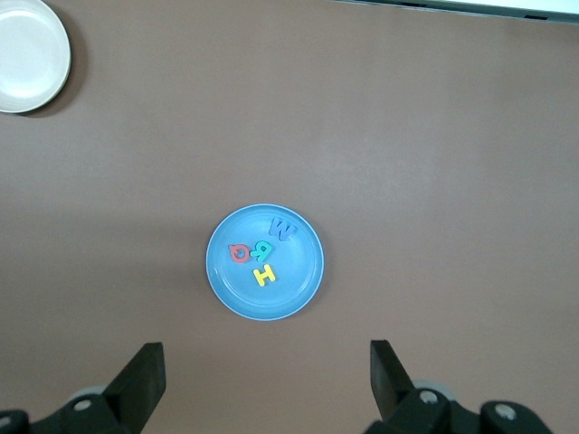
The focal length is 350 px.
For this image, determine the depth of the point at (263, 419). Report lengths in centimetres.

62.5 centimetres

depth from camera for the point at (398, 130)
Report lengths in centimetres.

59.4 centimetres

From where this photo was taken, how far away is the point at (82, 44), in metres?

0.600 metres

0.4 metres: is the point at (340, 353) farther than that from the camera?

Yep

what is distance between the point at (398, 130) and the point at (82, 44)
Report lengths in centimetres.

56.4 centimetres

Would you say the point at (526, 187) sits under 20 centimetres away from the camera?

Nope

